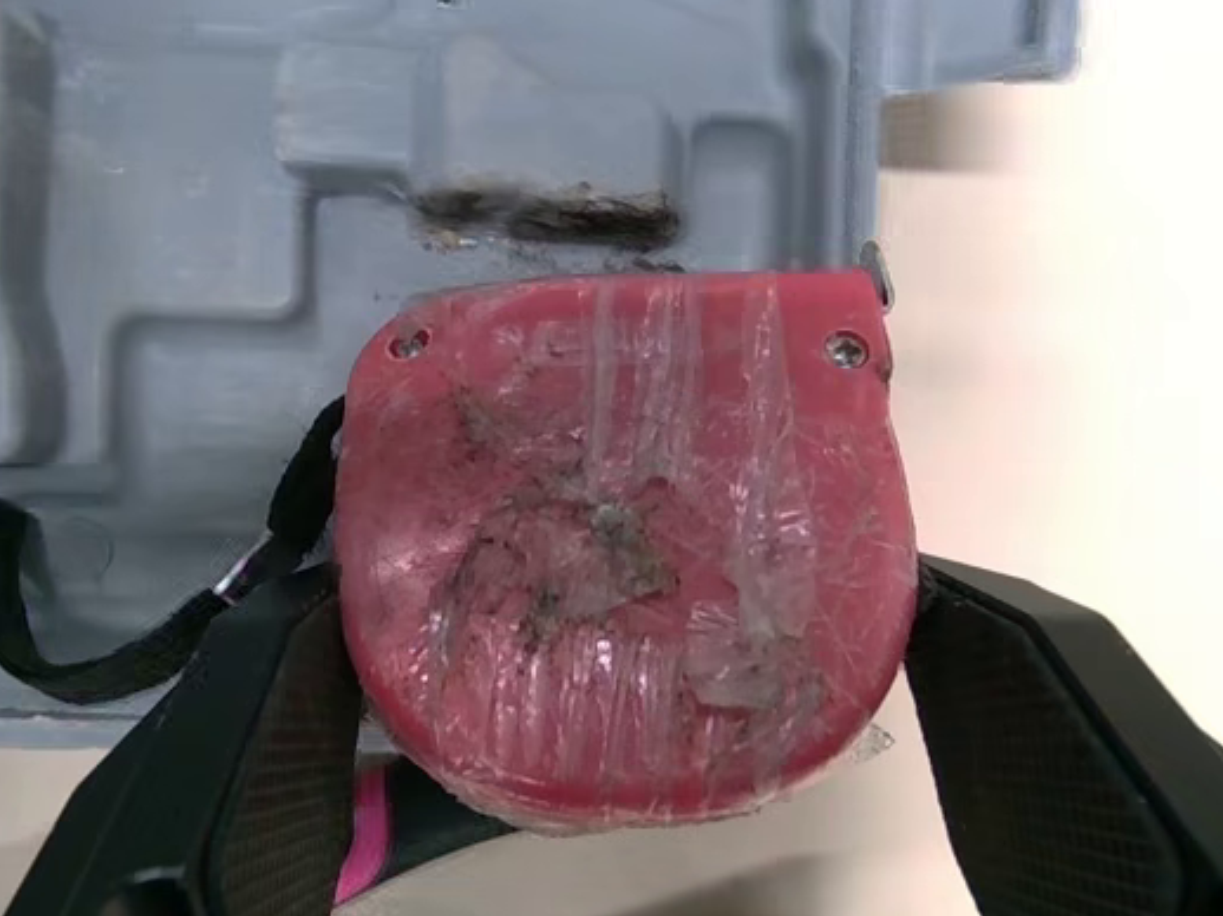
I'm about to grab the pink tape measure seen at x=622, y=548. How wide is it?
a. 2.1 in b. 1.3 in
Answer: a
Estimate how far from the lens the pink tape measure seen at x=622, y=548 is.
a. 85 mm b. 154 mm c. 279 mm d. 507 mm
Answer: a
